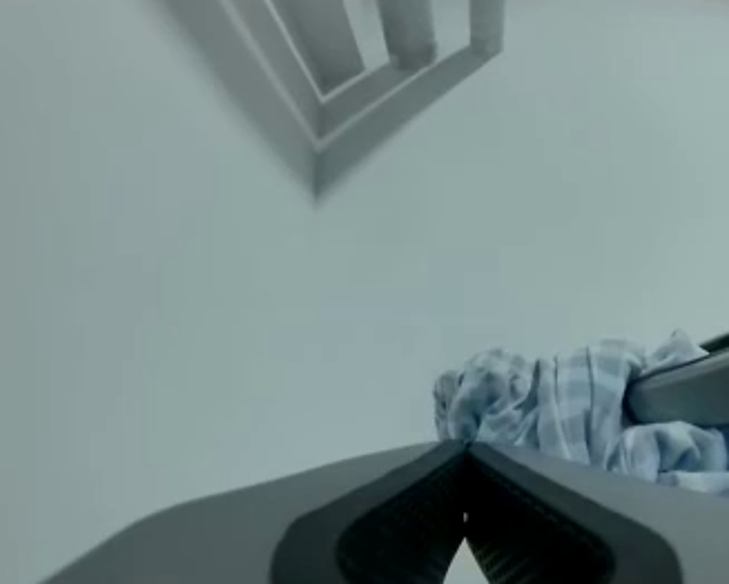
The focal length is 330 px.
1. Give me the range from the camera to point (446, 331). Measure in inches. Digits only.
24.4
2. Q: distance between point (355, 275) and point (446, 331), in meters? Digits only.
0.229
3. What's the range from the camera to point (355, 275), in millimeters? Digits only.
723
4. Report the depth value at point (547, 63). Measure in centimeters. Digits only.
73.3
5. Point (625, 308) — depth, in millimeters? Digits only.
509
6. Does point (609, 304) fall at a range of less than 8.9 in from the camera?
Nope.
